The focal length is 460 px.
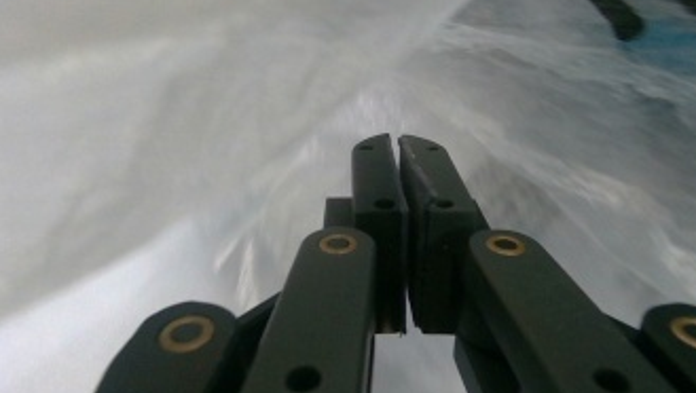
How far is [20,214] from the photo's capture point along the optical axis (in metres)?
0.141

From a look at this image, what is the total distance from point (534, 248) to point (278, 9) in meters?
0.155

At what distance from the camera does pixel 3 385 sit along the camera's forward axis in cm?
12.0

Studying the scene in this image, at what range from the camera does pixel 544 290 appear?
0.209ft

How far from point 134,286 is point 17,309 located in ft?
0.097

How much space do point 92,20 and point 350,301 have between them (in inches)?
6.63

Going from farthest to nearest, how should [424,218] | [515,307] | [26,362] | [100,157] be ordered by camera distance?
[100,157]
[26,362]
[424,218]
[515,307]

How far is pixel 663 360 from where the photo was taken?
0.056m

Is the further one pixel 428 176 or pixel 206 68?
pixel 206 68

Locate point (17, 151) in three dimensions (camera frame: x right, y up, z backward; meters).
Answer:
(-0.106, 0.015, -0.150)

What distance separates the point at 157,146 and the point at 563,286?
137mm

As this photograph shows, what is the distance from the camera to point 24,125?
154mm

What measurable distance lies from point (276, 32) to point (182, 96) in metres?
0.046

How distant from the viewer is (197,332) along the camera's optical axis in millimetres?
62

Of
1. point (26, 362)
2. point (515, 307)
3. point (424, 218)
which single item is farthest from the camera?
point (26, 362)

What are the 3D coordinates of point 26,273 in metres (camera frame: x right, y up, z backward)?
(-0.091, -0.022, -0.133)

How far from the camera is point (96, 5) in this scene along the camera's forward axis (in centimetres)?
17.8

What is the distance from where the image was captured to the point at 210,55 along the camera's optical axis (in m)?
0.177

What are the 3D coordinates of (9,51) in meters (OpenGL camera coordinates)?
(-0.120, 0.052, -0.165)

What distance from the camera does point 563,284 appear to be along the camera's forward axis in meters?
0.065

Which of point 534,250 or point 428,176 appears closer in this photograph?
point 534,250

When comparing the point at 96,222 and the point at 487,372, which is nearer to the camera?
the point at 487,372
